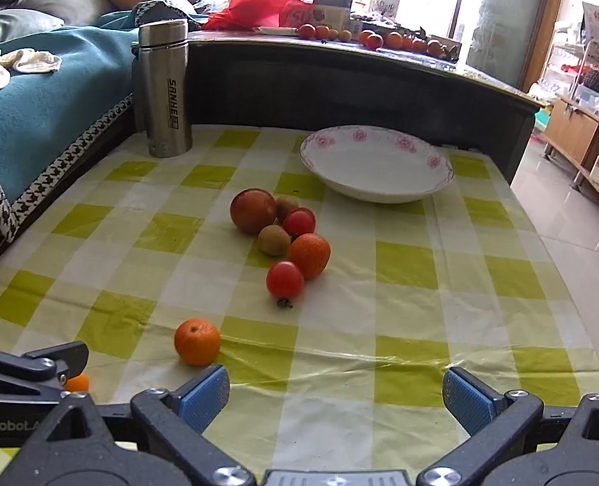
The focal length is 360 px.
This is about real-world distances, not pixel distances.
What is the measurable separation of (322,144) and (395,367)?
31.2 cm

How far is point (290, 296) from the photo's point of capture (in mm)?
268

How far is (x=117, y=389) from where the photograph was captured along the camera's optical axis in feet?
0.674

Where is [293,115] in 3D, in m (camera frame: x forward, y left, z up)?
(0.528, 0.012, 0.195)

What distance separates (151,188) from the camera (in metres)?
0.400

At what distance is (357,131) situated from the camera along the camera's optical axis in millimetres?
480

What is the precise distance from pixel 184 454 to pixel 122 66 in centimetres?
59.2

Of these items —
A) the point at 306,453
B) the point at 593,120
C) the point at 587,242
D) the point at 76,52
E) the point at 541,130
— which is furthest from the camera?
the point at 541,130

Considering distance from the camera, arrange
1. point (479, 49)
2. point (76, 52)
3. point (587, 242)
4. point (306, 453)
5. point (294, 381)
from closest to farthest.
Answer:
point (306, 453) < point (294, 381) < point (76, 52) < point (587, 242) < point (479, 49)

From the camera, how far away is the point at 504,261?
321 millimetres

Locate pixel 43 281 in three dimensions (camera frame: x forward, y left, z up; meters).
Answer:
(0.272, 0.239, -0.027)

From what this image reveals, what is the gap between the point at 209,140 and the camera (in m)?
0.504

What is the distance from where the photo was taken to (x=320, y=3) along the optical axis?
71.6 centimetres

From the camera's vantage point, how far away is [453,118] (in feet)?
1.623

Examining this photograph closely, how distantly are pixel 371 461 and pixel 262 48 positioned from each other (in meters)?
0.504

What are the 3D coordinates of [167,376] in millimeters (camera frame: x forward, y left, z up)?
(218, 90, -86)

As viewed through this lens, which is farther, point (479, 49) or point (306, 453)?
point (479, 49)

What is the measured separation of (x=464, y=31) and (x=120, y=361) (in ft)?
10.143

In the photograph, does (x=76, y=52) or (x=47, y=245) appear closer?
(x=47, y=245)

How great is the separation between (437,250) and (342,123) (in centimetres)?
28.1

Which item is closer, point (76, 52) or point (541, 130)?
point (76, 52)

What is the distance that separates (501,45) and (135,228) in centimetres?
310.3

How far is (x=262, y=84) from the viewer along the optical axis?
0.500 m
